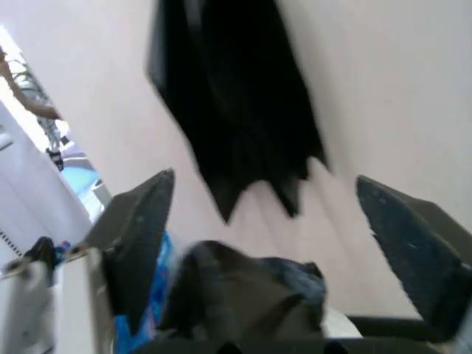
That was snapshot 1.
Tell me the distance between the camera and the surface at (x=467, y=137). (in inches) approximately 13.1 inches
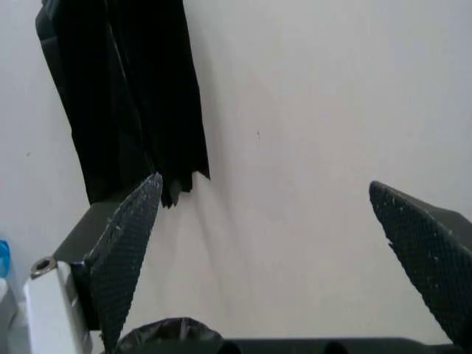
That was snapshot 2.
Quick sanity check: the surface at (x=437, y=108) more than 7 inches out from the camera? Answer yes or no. yes
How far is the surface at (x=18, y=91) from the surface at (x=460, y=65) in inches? approximately 31.7 inches
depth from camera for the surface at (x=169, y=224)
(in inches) approximately 20.3 inches
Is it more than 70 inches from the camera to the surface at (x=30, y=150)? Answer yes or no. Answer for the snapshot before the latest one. no
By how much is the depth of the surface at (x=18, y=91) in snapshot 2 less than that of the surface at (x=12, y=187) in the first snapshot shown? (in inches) 22.4 inches
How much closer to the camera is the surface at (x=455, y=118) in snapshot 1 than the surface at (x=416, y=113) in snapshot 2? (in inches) 2.8 inches
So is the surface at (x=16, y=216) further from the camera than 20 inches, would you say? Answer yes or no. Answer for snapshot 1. yes
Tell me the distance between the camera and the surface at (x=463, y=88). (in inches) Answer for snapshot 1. approximately 12.2 inches
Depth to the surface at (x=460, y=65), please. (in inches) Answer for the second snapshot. approximately 14.8 inches
